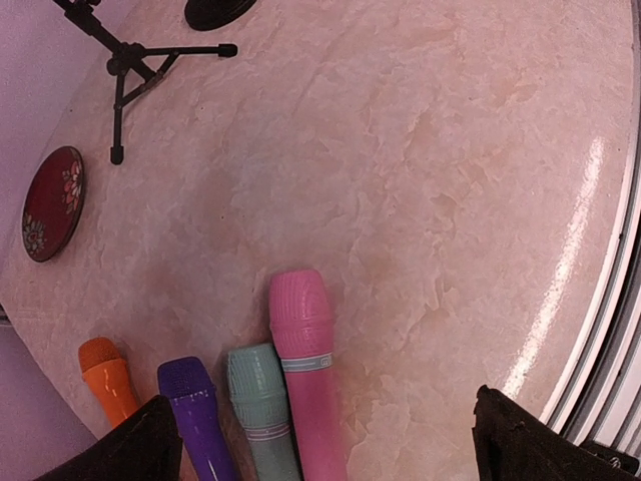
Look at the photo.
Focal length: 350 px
<question>would moving the teal microphone at 254,375 left put more distance between it and the gripper? Write 1 for yes and 0 for no.</question>
<answer>1</answer>
<question>State whether the pink microphone at 298,306 appears to the right or left of the fingertips in the image.</question>
<answer>left</answer>
